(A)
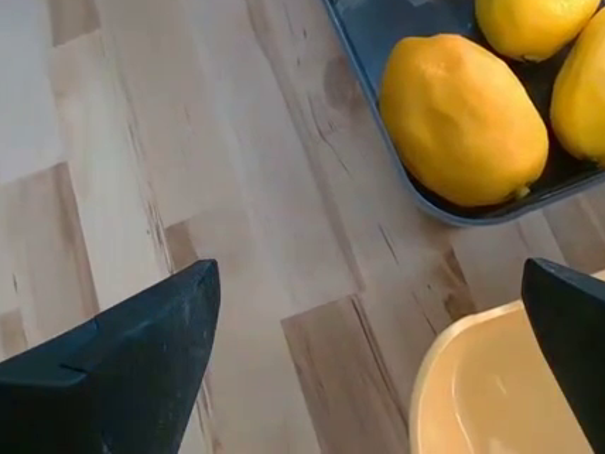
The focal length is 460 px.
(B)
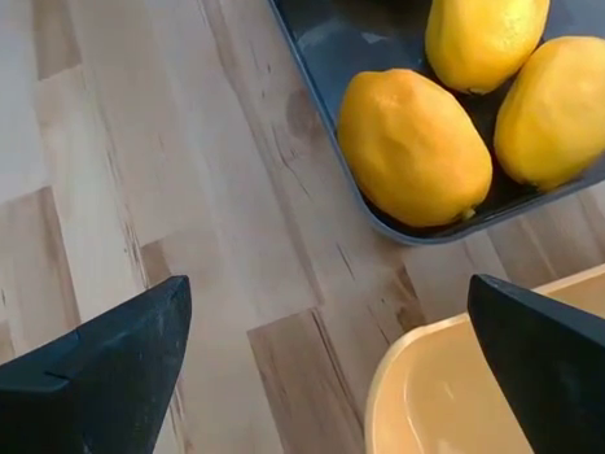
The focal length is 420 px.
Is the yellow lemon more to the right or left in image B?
right

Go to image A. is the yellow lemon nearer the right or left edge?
right

